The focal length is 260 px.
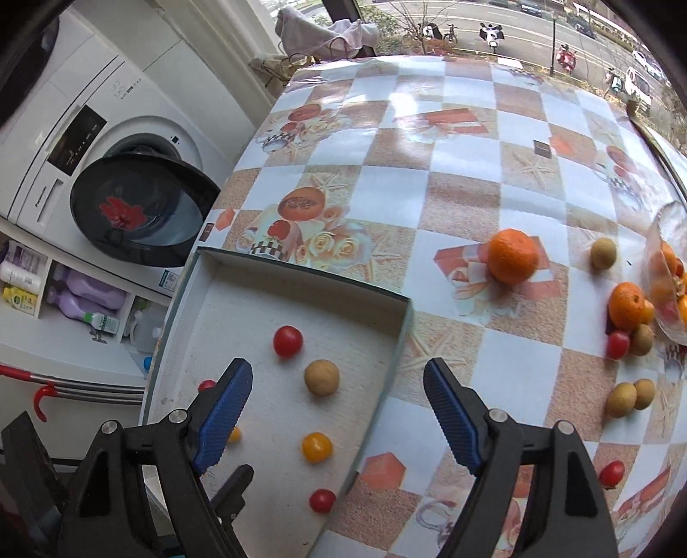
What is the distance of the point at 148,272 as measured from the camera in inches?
29.67

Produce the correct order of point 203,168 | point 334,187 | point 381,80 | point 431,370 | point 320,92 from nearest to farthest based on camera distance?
point 431,370 < point 334,187 < point 381,80 < point 320,92 < point 203,168

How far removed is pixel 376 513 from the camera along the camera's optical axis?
0.143 m

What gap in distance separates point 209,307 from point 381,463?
8.36 inches

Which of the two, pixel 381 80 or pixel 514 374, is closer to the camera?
pixel 514 374

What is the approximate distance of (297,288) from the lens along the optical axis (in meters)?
0.216

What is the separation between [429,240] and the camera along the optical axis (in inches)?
7.58

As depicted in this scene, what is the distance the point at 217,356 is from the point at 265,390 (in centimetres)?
6.5

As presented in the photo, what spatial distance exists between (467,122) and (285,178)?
211 mm

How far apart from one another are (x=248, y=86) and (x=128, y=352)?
3.493 ft

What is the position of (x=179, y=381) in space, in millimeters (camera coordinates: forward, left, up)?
(235, 168, -94)

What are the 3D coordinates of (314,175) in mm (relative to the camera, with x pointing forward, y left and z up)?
(255, 24, 123)

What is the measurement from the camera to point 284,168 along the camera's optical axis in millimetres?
275

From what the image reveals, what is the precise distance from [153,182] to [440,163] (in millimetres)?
544

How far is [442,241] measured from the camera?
0.189 metres

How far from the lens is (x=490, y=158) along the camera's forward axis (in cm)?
19.2

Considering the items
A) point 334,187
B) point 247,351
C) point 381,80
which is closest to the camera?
point 247,351

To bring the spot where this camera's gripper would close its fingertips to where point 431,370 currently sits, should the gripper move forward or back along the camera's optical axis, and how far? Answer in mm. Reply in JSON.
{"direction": "back", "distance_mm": 29}

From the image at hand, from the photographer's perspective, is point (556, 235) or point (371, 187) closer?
point (556, 235)

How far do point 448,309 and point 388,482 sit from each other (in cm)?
13.2

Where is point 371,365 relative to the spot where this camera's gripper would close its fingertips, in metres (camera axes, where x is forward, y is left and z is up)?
(0.049, -0.023, -0.013)

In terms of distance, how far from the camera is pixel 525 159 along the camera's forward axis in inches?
7.03

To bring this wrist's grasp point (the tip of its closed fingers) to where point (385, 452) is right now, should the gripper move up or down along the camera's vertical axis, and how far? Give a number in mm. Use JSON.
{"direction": "down", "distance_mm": 74}

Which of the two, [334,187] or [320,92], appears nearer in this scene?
[334,187]

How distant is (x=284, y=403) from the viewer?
0.189 metres

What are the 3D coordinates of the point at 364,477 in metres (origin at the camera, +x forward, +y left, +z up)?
(0.156, -0.020, -0.133)

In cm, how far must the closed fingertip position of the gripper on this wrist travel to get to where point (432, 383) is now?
4.9
